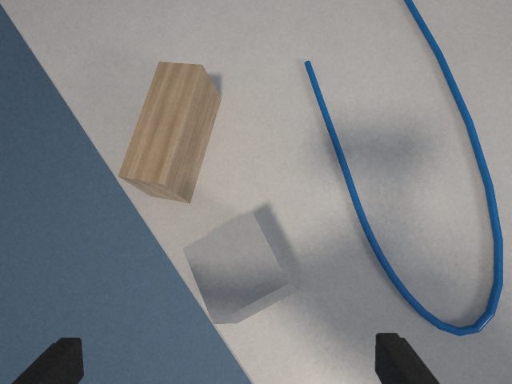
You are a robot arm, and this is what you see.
Operator: Could you tell me the side and height adjustment to line the gripper up with the spot at (442, 73)?
A: right by 15.0 cm, up by 12.4 cm
B: right by 15.0 cm, down by 12.4 cm
C: left by 15.0 cm, down by 12.4 cm
D: left by 15.0 cm, up by 12.4 cm
Robot: A
Operator: How far does the arm still need to advance before the fingertips are even with the block located at (172, 132)?
A: 25.3 cm
B: 9.1 cm
C: 15.2 cm
D: 42.2 cm
Robot: C
Operator: How far from the tips of my gripper is the block located at (239, 270)?
A: 9.6 cm
B: 16.0 cm
Robot: A
Operator: In which direction and by how much should the end effector translate sideways to align with the block located at (172, 132)?
A: right by 5.0 cm
B: left by 5.0 cm
Robot: B
Operator: The spot at (376, 127): offset from the fingertips, in the hand frame?
A: left by 9.9 cm, up by 8.3 cm, forward by 16.7 cm
B: right by 9.9 cm, up by 8.3 cm, forward by 16.7 cm
C: right by 9.9 cm, down by 8.3 cm, forward by 16.7 cm
D: left by 9.9 cm, down by 8.3 cm, forward by 16.7 cm
Robot: B
Operator: The spot at (60, 81) — how much sideways and how much up or down to line up?
A: left by 18.3 cm, down by 13.3 cm
B: left by 18.3 cm, up by 13.3 cm
C: right by 18.3 cm, down by 13.3 cm
D: right by 18.3 cm, up by 13.3 cm
Robot: B
Operator: The spot at (60, 81) — how far ahead of the fingertips along the approach axis?
A: 18.9 cm
B: 37.4 cm
C: 26.6 cm
D: 52.7 cm
Robot: C
Operator: What's the remaining forward stroke to the spot at (442, 73)?
A: 28.4 cm
B: 17.3 cm
Robot: B
